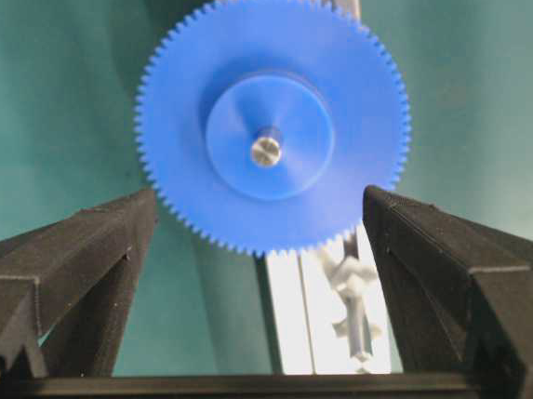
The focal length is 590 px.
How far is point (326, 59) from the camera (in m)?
0.233
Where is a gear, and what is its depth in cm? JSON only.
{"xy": [186, 129], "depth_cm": 24.6}
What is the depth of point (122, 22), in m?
0.294
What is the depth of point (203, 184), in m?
0.253
